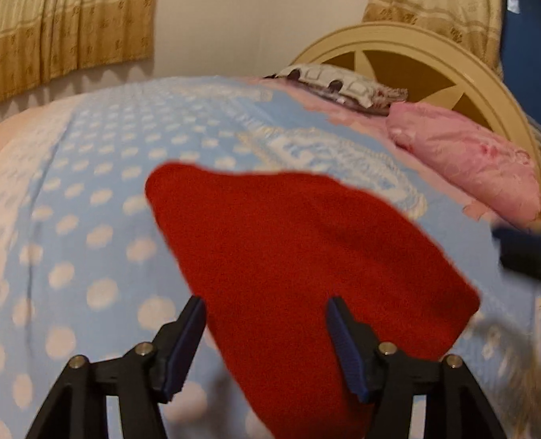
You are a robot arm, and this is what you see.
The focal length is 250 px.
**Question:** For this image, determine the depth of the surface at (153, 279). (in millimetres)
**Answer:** 191 millimetres.

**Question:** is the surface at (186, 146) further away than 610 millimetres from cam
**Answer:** No.

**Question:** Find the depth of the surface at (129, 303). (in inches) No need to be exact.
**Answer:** About 7 inches from the camera.

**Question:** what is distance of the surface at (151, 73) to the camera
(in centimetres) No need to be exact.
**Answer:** Maybe 152 centimetres.

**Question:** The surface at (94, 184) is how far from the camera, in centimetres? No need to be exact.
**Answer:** The surface at (94, 184) sits about 27 centimetres away.

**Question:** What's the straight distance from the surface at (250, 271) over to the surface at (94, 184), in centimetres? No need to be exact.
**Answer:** roughly 27 centimetres

